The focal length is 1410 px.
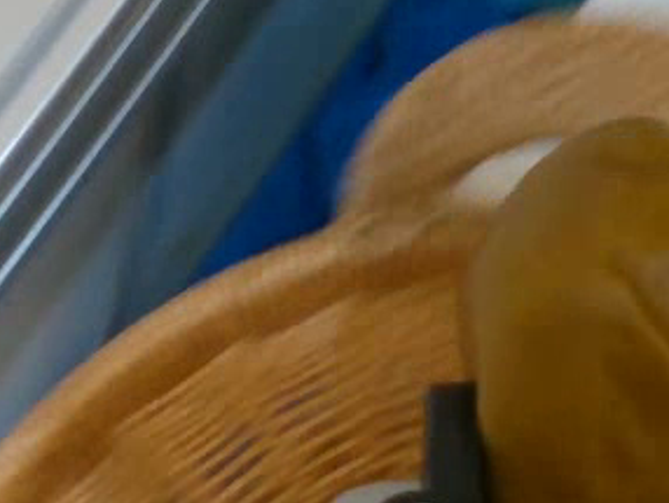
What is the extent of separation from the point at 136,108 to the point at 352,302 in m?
0.189

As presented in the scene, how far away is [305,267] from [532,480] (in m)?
0.143

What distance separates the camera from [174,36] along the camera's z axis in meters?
0.475

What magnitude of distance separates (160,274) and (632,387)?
0.556m

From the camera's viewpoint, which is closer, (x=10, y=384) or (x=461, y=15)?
(x=10, y=384)

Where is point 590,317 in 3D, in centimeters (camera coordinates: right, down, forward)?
(2.9, 0.7, 16.1)

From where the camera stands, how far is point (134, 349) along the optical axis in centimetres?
30.3

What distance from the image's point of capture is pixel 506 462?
165mm

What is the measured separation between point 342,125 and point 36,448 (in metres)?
0.375

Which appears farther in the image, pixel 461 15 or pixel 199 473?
pixel 461 15

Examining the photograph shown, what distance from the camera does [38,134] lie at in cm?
44.5

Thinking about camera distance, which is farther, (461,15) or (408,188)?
(461,15)

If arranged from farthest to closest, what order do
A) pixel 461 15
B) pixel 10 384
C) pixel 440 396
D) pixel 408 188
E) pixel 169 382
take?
pixel 461 15 > pixel 10 384 > pixel 169 382 > pixel 408 188 > pixel 440 396

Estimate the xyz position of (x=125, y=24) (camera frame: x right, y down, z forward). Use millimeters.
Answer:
(-67, -73, 452)

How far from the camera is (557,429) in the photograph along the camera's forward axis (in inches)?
6.38

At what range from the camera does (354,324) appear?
323 mm

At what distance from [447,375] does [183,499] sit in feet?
0.230

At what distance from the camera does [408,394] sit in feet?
1.103

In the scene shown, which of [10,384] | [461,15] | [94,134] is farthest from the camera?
[461,15]

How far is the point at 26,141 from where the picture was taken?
0.442m

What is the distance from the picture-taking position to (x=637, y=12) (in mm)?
404

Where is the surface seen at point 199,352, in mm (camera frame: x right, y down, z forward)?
(-30, 22, 313)
